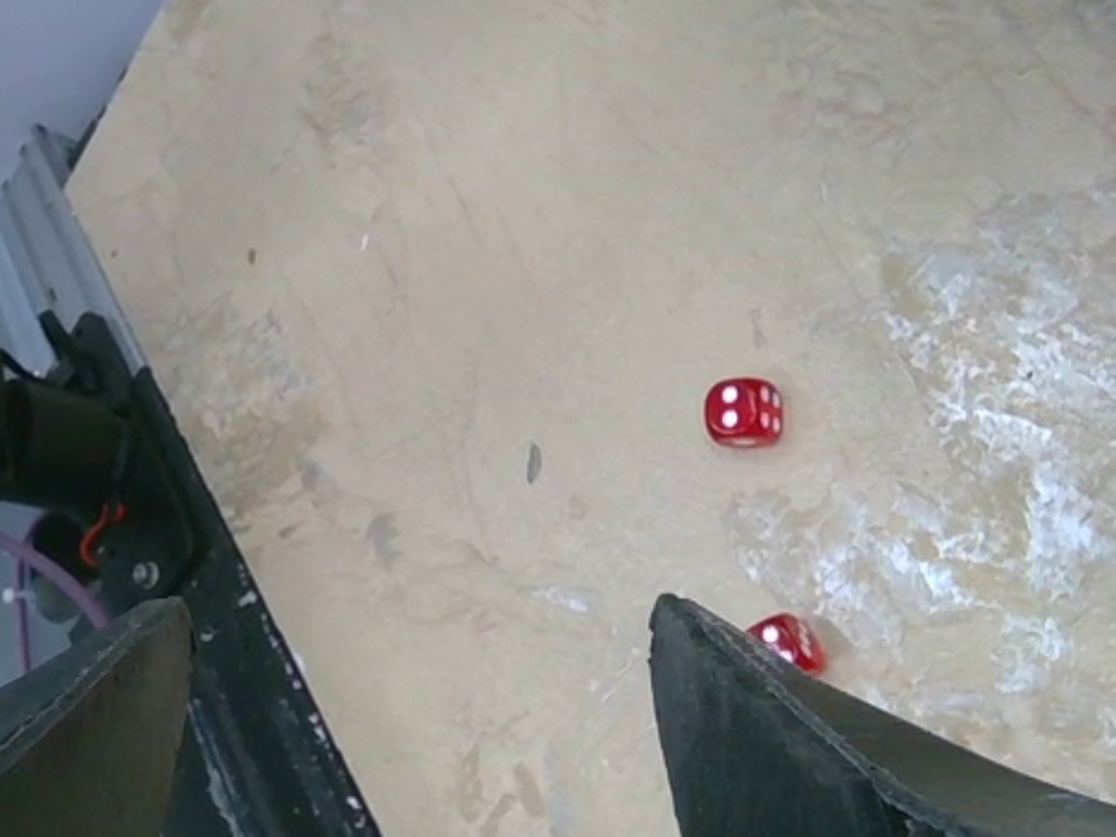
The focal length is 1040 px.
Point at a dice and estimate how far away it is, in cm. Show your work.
Location: (742, 401)
Edge pixels: (704, 412), (783, 412)
Apparent size = 783 - 704 = 79 px
Physical size: about 2.2 cm
Distance = focal length * physical size / apparent size = 1040 * 2.2 / 79 = 29.0 cm
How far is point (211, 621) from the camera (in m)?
0.48
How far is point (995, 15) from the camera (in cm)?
28.7
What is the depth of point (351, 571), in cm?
42.8
